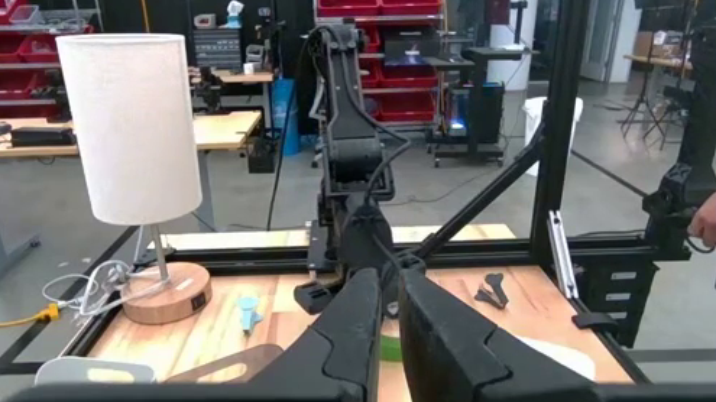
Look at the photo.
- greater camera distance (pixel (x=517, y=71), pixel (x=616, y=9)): pixel (x=616, y=9)
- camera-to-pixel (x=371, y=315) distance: 80 mm
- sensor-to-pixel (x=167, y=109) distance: 617 mm
